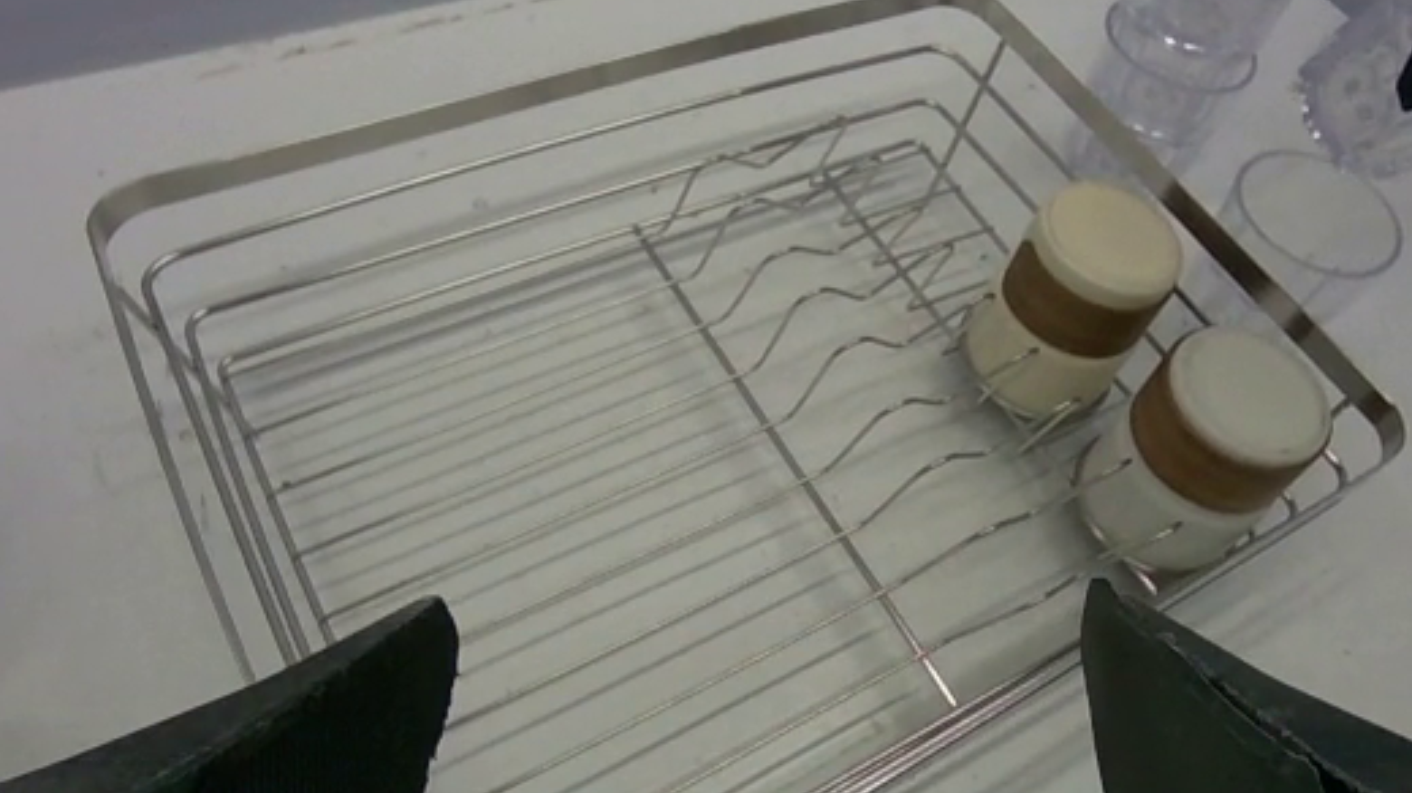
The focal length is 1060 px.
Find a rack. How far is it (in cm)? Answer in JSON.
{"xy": [582, 354], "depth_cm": 49.4}
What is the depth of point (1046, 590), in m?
0.468
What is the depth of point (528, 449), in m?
0.462
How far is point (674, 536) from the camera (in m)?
0.452
